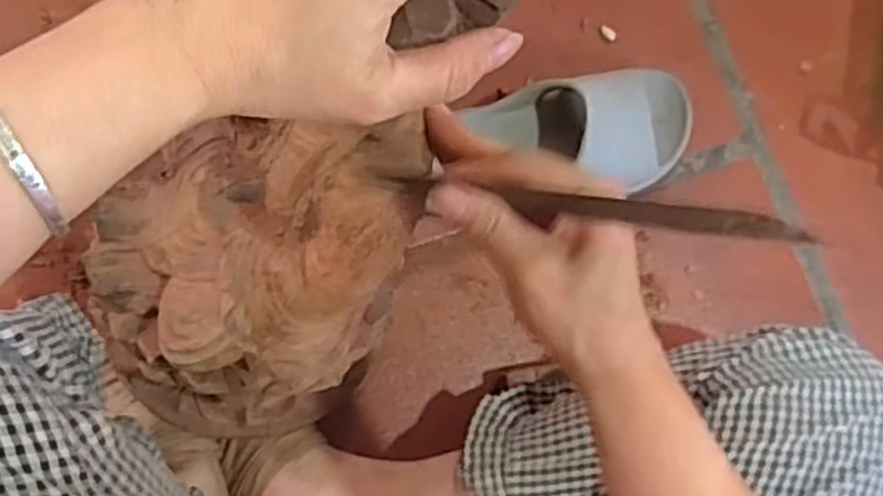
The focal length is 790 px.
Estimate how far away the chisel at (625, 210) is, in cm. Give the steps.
Edges: (403, 190), (812, 237)
Physical size ≈ 17.3 cm
Size in the image = √((812 − 403)² + (237 − 190)²) = 412 px
Distance from the camera = focal length × physical size / size in the image = 790 × 17.3 / 412 = 33.2 cm
